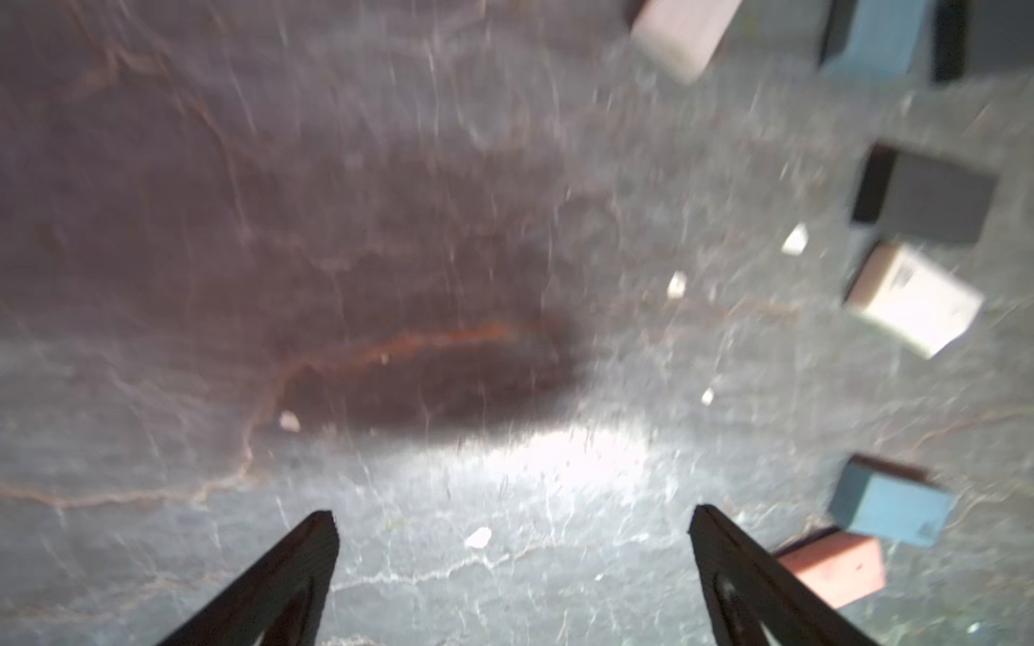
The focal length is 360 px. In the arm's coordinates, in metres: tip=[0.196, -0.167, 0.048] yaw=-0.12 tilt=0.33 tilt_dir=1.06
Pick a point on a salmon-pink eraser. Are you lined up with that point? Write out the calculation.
Salmon-pink eraser: at (838, 563)
Going straight down, the gripper lands at: (499, 448)
Offset right in the image ~ 0.140 m
Offset up in the image ~ -0.053 m
Image right, in the arm's axes = (cos(yaw), sin(yaw)) = (cos(-0.12), sin(-0.12)) = (0.993, -0.120)
Image up, in the arm's axes = (-sin(yaw), cos(yaw)) = (0.120, 0.993)
Move = offset right * image right + offset up * image up = 0.140 * (0.993, -0.120) + (-0.053) * (0.120, 0.993) = (0.133, -0.069) m
New position = tip + move = (0.196, -0.167) + (0.133, -0.069) = (0.329, -0.236) m
Length of the move = sqrt(0.133**2 + (-0.069)**2) = 0.150 m
Lined up (within 0.02 m)? 0.150 >= 0.02, so no
